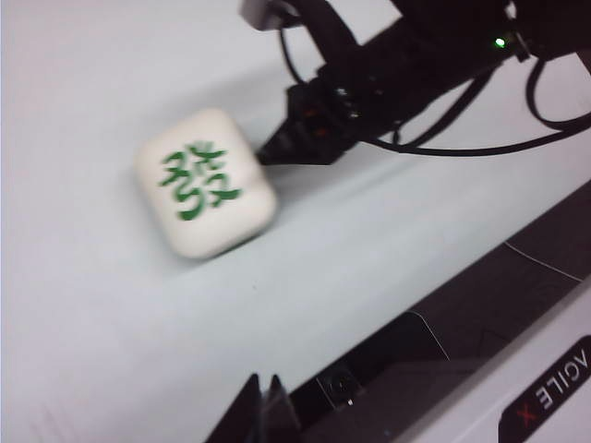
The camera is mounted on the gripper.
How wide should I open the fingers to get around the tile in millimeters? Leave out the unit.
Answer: 86
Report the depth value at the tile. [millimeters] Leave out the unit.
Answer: 308
